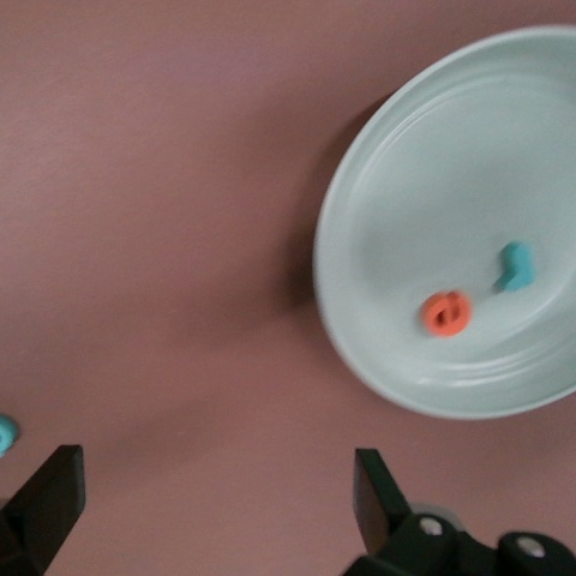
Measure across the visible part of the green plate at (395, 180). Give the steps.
Actual size ≈ 19.7 cm
Edge pixels: (474, 43), (474, 419)
Apparent size = 419 − 43 = 376 px
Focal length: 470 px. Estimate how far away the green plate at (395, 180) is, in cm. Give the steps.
Depth = focal length × actual size ÷ apparent size = 470 × 19.7 ÷ 376 = 24.6 cm
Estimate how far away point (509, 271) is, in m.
0.256
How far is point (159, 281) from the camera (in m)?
0.256
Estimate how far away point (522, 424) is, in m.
0.302
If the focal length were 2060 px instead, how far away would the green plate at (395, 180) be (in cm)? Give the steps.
Depth = focal length × actual size ÷ apparent size = 2060 × 19.7 ÷ 376 = 107.9 cm
